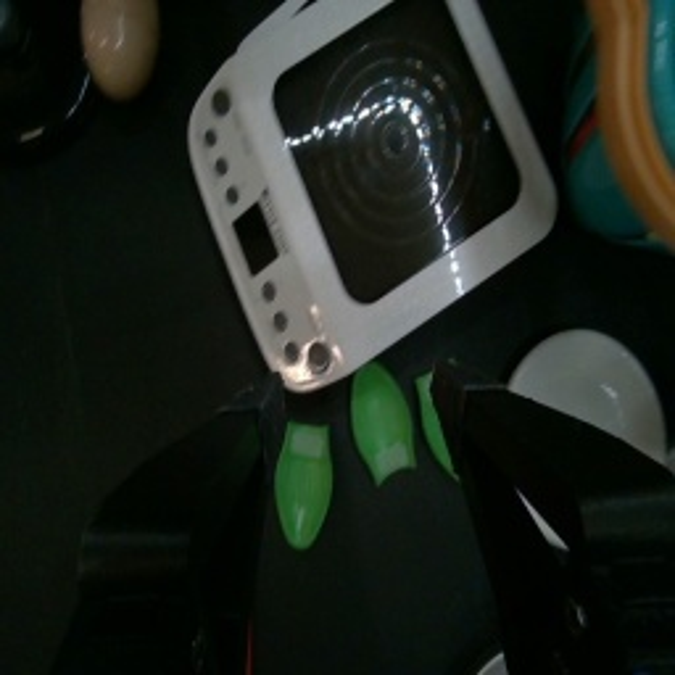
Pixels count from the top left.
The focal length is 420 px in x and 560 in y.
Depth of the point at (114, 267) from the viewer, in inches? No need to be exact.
~10 in
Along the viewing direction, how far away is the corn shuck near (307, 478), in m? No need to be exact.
~0.24 m
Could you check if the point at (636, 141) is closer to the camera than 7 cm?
no
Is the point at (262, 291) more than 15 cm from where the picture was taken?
yes
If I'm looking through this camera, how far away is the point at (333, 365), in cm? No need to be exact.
~23 cm
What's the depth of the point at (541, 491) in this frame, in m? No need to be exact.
~0.08 m
